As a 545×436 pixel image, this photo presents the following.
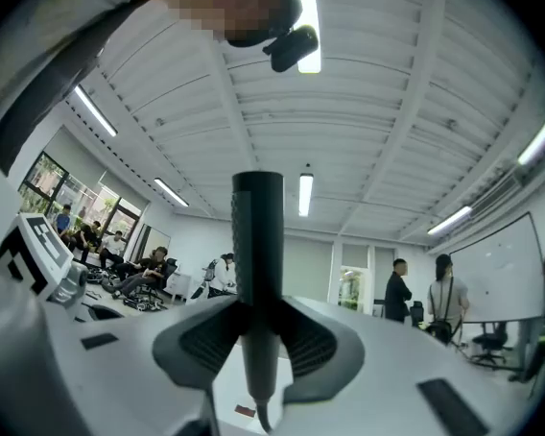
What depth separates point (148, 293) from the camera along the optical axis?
233.5 centimetres

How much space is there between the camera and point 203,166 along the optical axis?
266.4cm

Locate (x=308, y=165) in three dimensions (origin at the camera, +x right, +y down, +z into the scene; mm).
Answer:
(575, -829, 2222)

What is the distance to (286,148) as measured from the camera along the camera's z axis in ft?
6.626

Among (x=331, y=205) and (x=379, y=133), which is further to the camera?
(x=331, y=205)

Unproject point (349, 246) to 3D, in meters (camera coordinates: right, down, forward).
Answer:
(2.133, 0.761, 3.732)

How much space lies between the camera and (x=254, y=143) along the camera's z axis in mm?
2028

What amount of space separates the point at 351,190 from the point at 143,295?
15.437 ft

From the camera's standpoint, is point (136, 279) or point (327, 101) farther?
point (136, 279)

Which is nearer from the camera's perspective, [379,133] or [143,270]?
[379,133]

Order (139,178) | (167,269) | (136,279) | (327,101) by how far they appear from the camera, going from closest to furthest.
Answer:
(327,101)
(136,279)
(167,269)
(139,178)

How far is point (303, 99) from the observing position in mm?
1360

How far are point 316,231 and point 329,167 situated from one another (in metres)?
2.217

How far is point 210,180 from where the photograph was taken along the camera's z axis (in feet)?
9.943

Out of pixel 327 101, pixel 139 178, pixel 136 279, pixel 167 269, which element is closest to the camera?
pixel 327 101

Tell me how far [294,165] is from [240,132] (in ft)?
3.250

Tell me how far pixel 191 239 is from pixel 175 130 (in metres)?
3.462

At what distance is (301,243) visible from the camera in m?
4.012

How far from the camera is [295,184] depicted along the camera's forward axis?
8.889ft

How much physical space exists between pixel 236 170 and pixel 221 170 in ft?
1.118

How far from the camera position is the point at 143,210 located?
12.656 feet

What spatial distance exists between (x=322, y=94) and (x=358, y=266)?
3811 mm

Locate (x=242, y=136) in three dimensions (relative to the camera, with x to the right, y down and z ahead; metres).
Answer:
(-0.395, -1.105, 1.804)
